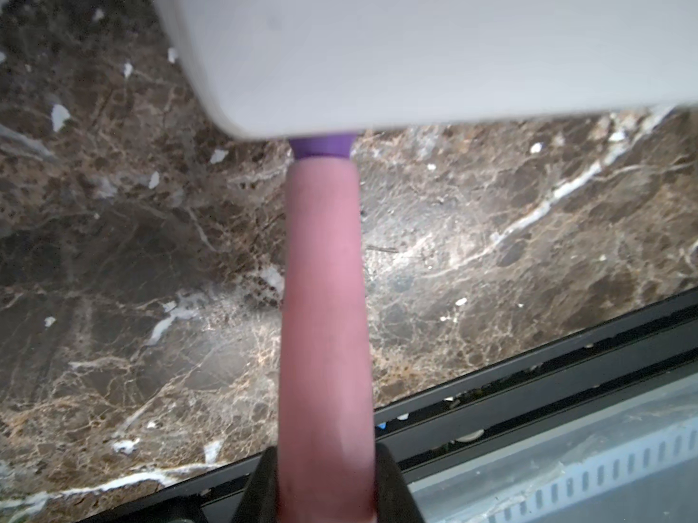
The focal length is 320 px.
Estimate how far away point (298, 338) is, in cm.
7.2
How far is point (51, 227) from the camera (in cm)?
12.3
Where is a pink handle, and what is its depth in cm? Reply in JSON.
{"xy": [328, 521], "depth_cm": 6.7}
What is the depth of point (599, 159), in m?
0.146
